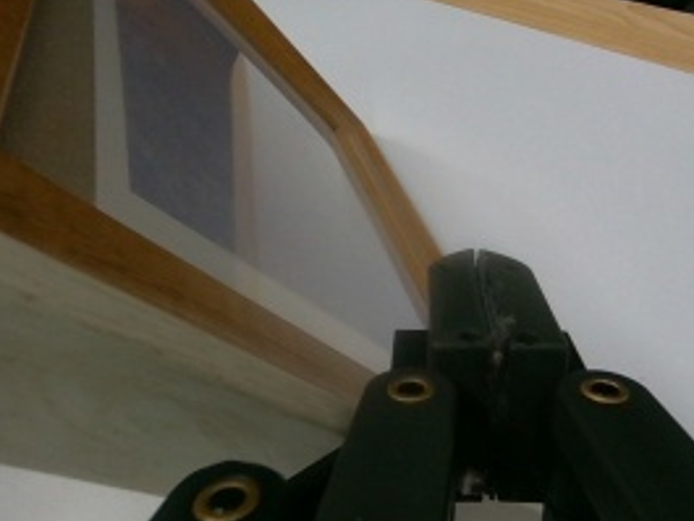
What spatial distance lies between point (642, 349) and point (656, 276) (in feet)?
0.121

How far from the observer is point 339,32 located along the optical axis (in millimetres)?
442

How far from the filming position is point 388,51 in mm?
404

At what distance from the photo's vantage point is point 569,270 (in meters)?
0.234

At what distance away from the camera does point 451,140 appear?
0.316 metres

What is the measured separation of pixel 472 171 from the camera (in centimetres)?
29.3

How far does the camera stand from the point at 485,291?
0.098m

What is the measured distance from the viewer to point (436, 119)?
13.10 inches

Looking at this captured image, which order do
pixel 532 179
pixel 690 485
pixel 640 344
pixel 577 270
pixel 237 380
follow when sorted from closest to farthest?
pixel 690 485 < pixel 237 380 < pixel 640 344 < pixel 577 270 < pixel 532 179

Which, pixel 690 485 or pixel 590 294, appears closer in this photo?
pixel 690 485

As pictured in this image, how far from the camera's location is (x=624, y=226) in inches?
9.50

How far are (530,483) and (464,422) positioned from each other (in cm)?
1.3

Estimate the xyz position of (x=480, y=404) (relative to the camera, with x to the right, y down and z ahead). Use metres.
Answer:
(0.019, 0.021, 0.080)

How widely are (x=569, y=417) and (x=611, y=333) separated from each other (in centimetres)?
16.2

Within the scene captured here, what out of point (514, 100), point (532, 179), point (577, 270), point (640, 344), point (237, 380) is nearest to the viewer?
point (237, 380)

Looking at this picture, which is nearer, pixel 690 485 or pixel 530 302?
pixel 690 485

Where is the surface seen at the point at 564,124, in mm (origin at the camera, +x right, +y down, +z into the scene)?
(119, -74, 300)

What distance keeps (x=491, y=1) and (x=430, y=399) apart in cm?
46.3

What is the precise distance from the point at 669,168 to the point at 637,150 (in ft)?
0.065

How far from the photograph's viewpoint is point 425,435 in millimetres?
64

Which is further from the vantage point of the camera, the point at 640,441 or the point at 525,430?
the point at 525,430

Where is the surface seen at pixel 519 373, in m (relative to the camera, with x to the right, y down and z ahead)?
(0.024, 0.016, 0.078)

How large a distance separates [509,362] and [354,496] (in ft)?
0.107
